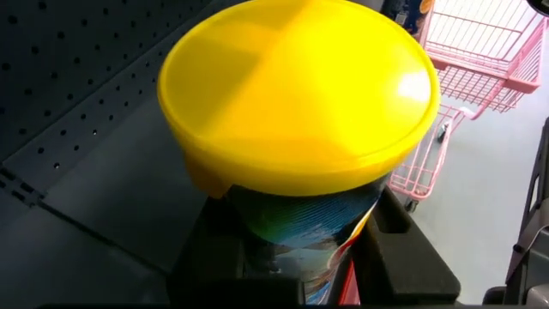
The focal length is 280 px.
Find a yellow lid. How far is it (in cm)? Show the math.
Position in the image: (300, 97)
Opposite edges: (159, 97), (438, 97)
Apparent span = 438 - 159 = 279 px
True span ≈ 6.5 cm
Depth = focal length · true span / apparent span = 280 · 6.5 / 279 = 6.5 cm
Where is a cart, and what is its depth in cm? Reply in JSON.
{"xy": [494, 81], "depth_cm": 82.4}
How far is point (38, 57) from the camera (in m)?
0.24
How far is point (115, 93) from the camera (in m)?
0.32
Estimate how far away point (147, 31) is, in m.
0.33
